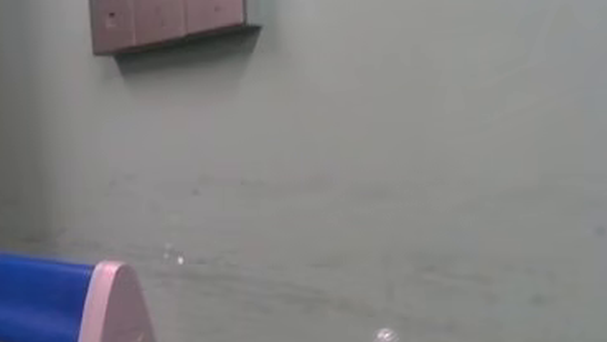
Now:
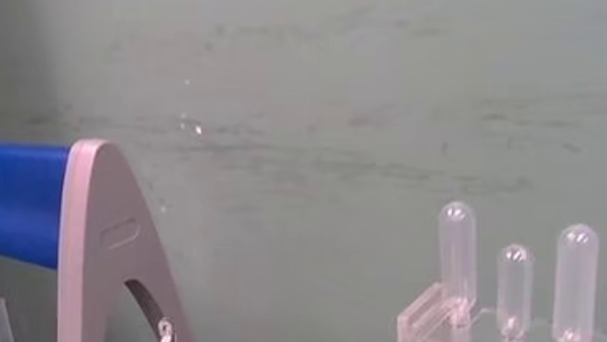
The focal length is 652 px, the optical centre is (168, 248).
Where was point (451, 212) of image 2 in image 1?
[381, 335]
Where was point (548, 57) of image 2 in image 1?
[468, 224]
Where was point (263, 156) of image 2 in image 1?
[235, 287]
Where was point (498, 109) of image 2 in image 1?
[431, 263]
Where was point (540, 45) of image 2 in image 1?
[462, 215]
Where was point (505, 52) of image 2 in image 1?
[436, 218]
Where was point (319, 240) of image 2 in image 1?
out of view
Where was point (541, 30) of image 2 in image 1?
[463, 204]
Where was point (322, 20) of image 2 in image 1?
[291, 179]
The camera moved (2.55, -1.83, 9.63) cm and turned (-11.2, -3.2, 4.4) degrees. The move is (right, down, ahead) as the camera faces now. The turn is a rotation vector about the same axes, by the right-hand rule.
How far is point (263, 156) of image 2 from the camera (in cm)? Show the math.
Same point in image 1: (235, 287)
Lens distortion: small
Corrected for the turn = (235, 287) rotated by (11.2, 3.2, -4.4) degrees = (271, 152)
Parallax in x = 271 − 263 = 8 px, too small to triangulate
Depth ≈ 74.5 cm
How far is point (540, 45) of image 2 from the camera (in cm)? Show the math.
Same point in image 1: (462, 215)
Lens distortion: small
Corrected for the turn = (462, 215) rotated by (11.2, 3.2, -4.4) degrees = (509, 56)
Parallax in x = 509 − 540 = -31 px
Pixels from centre = 509 − 168 = 341 px
Depth = (focal length × move right − pixels from centre × move ahead) / parallax = (652 × 2.55 − 341 × 9.63) / (-31) = (1662.6 − 3283.83) / (-31) = -1621.23 / (-31) = 52.3 cm
